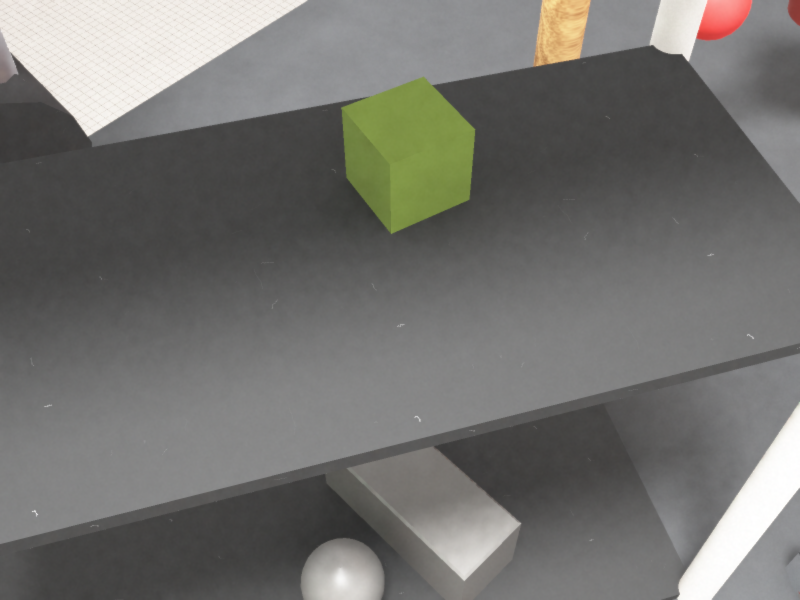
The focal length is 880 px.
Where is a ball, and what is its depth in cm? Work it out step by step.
Pixel: (342, 572)
Edge pixels: (303, 569), (382, 569)
Apparent size = 382 - 303 = 79 px
Real size ≈ 3.9 cm
Distance from the camera = focal length · real size / apparent size = 880 · 3.9 / 79 = 43.4 cm
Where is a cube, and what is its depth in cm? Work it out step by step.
Pixel: (408, 153)
Edge pixels: (383, 92), (436, 213)
Apparent size = √((436 - 383)² + (213 - 92)²) = 132 px
Real size ≈ 4.5 cm
Distance from the camera = focal length · real size / apparent size = 880 · 4.5 / 132 = 30.0 cm
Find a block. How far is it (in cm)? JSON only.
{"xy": [432, 519], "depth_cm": 43.8}
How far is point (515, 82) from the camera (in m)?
0.353
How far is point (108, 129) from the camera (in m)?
0.705
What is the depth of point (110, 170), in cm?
32.2
